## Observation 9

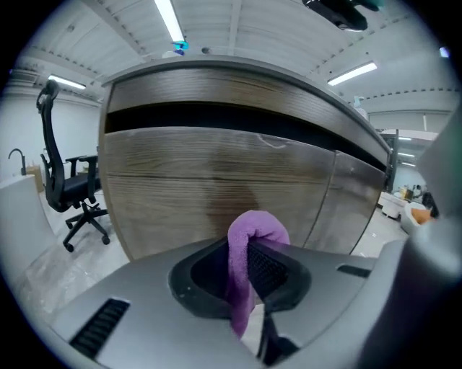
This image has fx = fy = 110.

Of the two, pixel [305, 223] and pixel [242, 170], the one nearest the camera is pixel [242, 170].
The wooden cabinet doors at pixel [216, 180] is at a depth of 131 millimeters.
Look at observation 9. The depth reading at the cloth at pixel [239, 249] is 87 millimeters.
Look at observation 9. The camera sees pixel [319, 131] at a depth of 128 millimeters.
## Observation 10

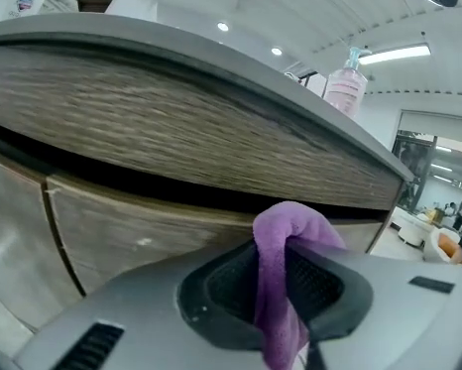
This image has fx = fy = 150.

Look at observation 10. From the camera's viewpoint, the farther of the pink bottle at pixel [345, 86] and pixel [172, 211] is the pink bottle at pixel [345, 86].
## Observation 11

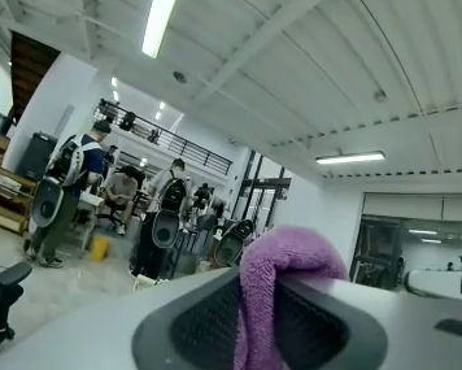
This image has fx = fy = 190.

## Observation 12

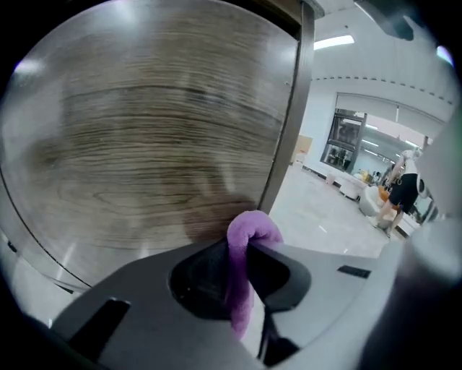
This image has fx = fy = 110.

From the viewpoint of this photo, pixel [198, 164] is 74 millimeters away.
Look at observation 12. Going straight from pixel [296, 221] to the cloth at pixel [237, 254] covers 988 millimeters.
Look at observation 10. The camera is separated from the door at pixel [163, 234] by 93 millimeters.
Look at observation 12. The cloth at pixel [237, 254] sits 89 millimeters from the camera.
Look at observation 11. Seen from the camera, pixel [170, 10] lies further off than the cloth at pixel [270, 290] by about 1145 millimeters.
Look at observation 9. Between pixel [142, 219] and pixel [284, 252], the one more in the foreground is pixel [284, 252].
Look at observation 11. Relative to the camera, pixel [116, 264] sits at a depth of 2550 millimeters.
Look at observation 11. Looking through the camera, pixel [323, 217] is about 4519 millimeters away.
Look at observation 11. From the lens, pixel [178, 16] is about 1577 millimeters away.
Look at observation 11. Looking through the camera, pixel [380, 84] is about 1535 millimeters away.
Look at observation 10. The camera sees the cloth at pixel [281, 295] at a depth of 96 millimeters.
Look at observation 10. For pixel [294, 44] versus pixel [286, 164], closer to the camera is pixel [286, 164].
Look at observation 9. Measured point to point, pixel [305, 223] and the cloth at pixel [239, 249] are 158 millimeters apart.
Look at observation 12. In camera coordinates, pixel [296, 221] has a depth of 860 millimeters.
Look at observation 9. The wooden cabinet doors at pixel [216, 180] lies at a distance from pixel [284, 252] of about 101 millimeters.
